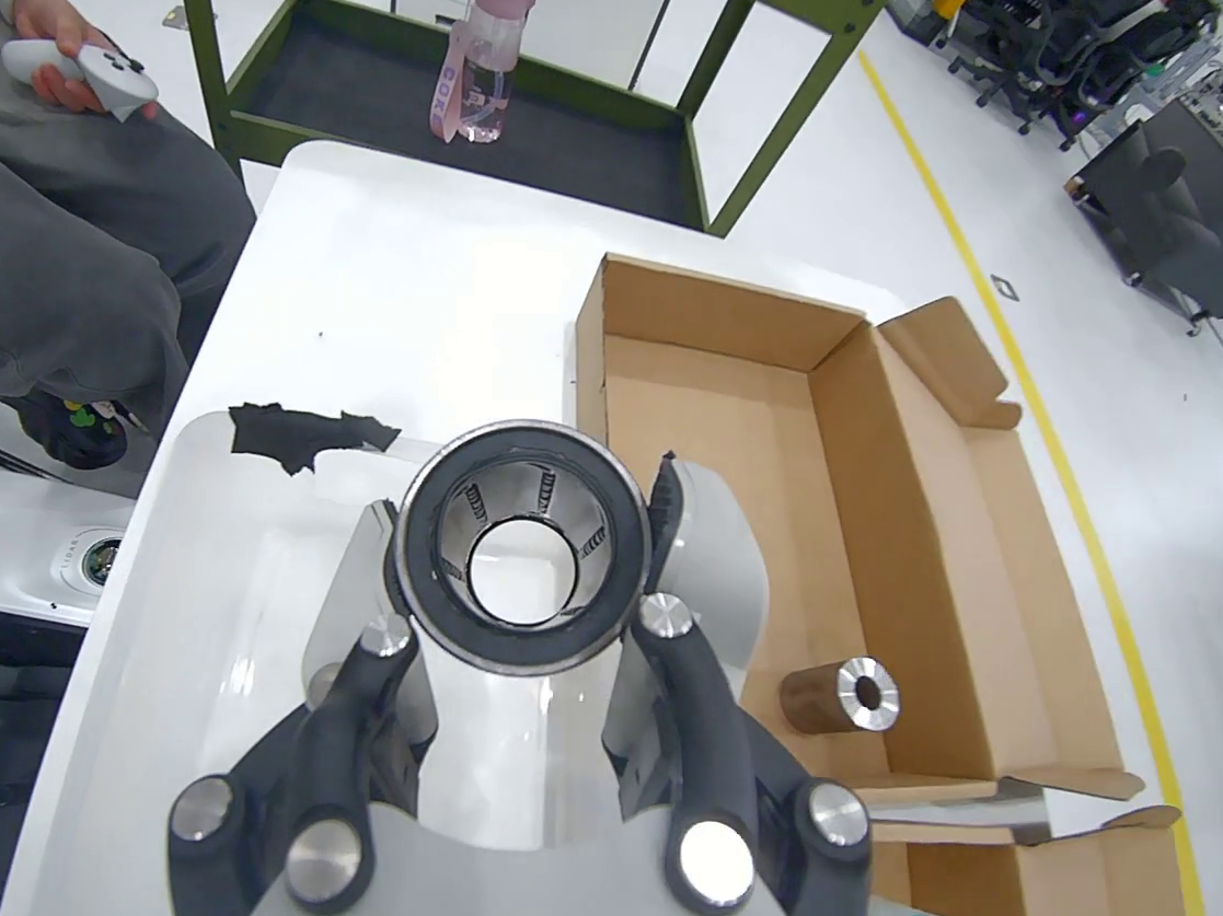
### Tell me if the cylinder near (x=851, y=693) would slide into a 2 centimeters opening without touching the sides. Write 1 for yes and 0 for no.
0

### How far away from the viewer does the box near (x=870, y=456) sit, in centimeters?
Approx. 36.6 centimeters

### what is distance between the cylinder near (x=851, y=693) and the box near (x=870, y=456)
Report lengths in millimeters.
Approx. 177 millimeters

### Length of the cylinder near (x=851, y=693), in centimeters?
Approx. 6.3 centimeters

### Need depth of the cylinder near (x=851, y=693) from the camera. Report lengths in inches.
Approx. 10.8 inches

